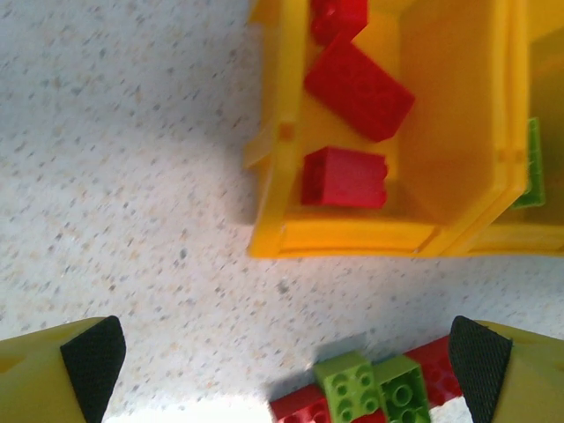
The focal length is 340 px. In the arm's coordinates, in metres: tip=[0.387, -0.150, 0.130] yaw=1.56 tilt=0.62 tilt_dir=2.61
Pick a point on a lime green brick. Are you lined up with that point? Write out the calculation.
Lime green brick: pixel (345, 376)
Going straight down, the gripper lands at: (221, 278)
Gap right in the image ≈ 0.073 m
Gap up in the image ≈ -0.060 m
Image right, in the arm's axes = (cos(yaw), sin(yaw)) = (cos(1.56), sin(1.56)) = (0.011, 1.000)
Image up, in the arm's axes = (-sin(yaw), cos(yaw)) = (-1.000, 0.011)
Move = gap right * image right + gap up * image up = 0.073 * (0.011, 1.000) + (-0.060) * (-1.000, 0.011) = (0.061, 0.072) m
Goal = tip + move = (0.387, -0.150) + (0.061, 0.072) = (0.448, -0.078) m
Distance to move = sqrt(0.061^2 + 0.072^2) = 0.094 m
Lined up (within 0.02 m)? 0.094 >= 0.02, so no
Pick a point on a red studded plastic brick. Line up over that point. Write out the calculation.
Red studded plastic brick: pixel (344, 79)
Going straight down, the gripper lands at: (221, 278)
Gap right in the image ≈ 0.068 m
Gap up in the image ≈ 0.119 m
Image right, in the arm's axes = (cos(yaw), sin(yaw)) = (cos(1.56), sin(1.56)) = (0.011, 1.000)
Image up, in the arm's axes = (-sin(yaw), cos(yaw)) = (-1.000, 0.011)
Move = gap right * image right + gap up * image up = 0.068 * (0.011, 1.000) + 0.119 * (-1.000, 0.011) = (-0.118, 0.069) m
Goal = tip + move = (0.387, -0.150) + (-0.118, 0.069) = (0.269, -0.081) m
Distance to move = sqrt((-0.118)^2 + 0.069^2) = 0.137 m
Lined up to begin with (within 0.02 m)? 0.137 >= 0.02, so no
